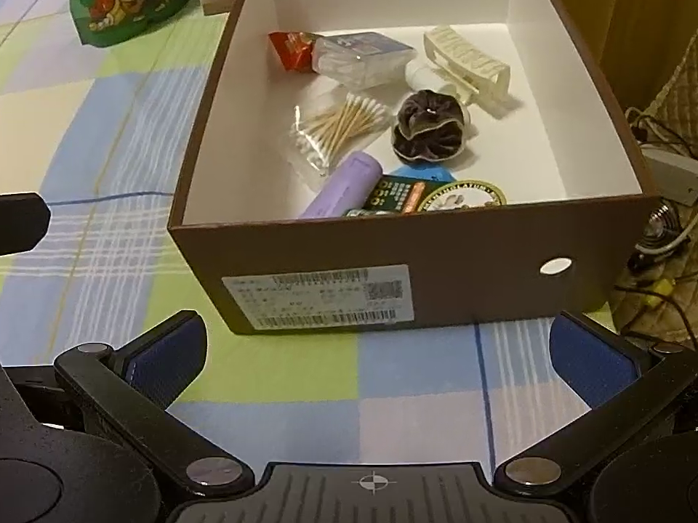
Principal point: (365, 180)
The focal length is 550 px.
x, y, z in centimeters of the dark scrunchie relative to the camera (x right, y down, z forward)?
[4.1, -4.2, 38.6]
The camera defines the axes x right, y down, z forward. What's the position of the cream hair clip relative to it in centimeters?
[7.7, -9.3, 42.2]
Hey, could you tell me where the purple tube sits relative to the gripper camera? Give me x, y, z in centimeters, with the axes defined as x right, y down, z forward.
[-2.1, 0.4, 37.0]
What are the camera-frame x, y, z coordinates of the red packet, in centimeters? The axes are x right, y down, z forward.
[-7.2, -11.9, 47.2]
